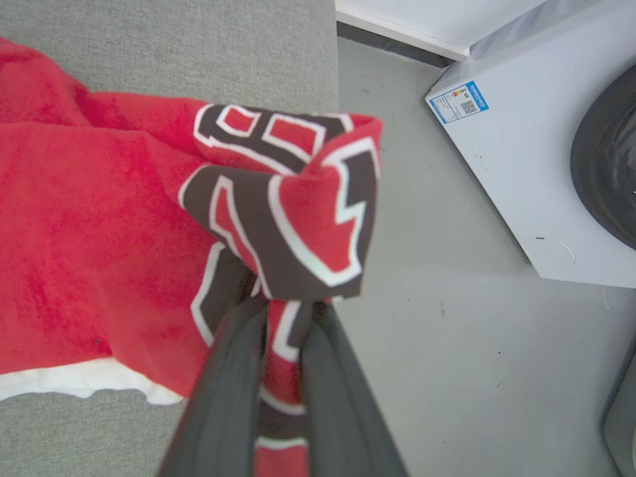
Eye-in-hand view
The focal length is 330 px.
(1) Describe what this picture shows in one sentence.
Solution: A gripper holds a red cloth with black and white patterns over a grey fabric surface, with a grey floor and a white appliance with a dark round door to the right.
(2) Figure out whether the grey floor near (448, 318) or the garment near (52, 232) is nearer the camera.
Solution: The garment, I think.
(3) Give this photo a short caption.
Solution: Gripper holding a red patterned cloth
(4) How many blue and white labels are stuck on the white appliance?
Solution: There is one blue and white label on it.
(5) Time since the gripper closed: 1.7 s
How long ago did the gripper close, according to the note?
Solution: 1.7 s ago
